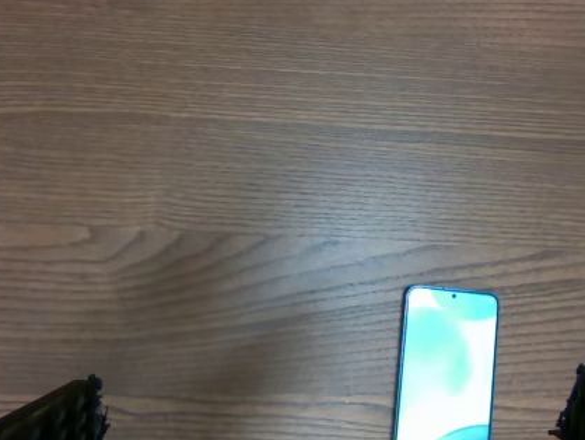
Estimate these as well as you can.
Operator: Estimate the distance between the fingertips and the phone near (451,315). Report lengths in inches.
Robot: Approximately 10.9 inches.
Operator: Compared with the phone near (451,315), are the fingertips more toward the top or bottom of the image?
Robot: Bottom.
